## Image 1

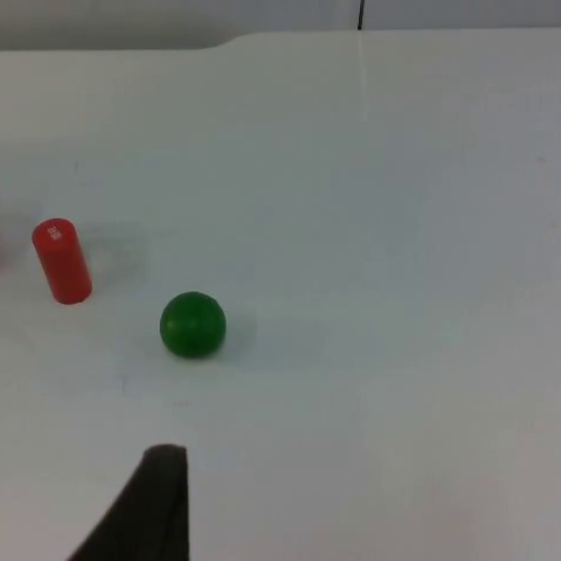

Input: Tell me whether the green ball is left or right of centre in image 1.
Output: left
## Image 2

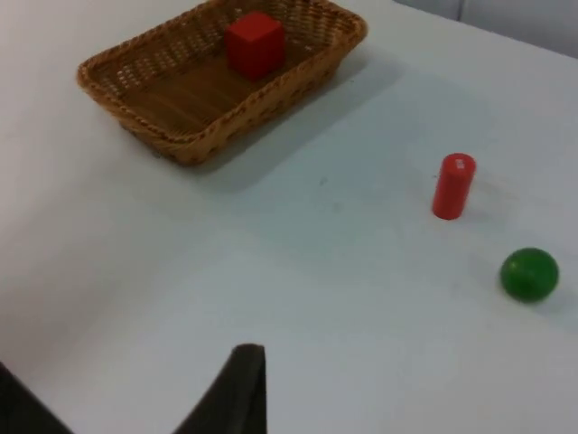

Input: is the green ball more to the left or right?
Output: right
